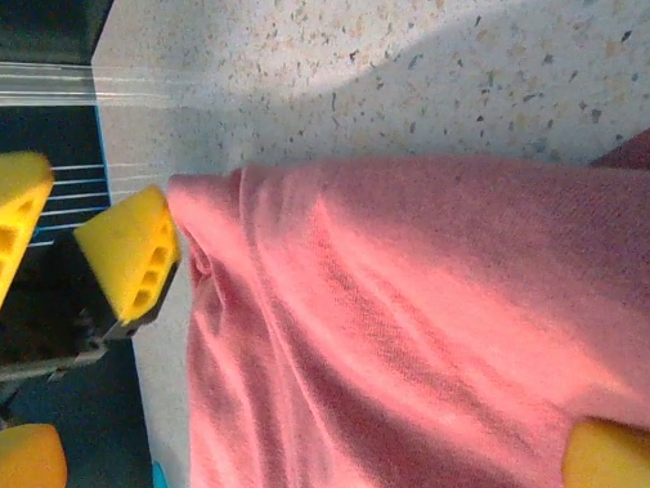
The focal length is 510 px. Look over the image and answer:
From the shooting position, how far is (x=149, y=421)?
57.9 centimetres

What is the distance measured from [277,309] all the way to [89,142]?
58.6 centimetres

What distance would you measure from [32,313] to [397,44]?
195 mm

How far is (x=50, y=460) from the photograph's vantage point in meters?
0.088

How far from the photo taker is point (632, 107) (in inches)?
3.97

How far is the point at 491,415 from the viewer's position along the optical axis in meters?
0.112

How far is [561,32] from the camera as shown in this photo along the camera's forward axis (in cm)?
11.1

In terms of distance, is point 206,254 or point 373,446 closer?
point 373,446

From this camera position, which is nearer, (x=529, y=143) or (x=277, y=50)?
(x=529, y=143)

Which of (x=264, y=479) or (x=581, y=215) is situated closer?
(x=581, y=215)

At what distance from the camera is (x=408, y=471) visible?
12.6 cm

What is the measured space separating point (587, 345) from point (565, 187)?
0.091ft

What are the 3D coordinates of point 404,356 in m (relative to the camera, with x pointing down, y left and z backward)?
(0.028, -0.020, -0.125)

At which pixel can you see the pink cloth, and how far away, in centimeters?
(406,361), 12.5 centimeters

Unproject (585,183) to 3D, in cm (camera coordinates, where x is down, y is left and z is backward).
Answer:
(-1.0, -4.5, -8.9)

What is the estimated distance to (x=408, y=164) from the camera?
0.400 feet

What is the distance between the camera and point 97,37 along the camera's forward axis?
53.3cm

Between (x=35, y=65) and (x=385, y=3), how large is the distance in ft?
1.881
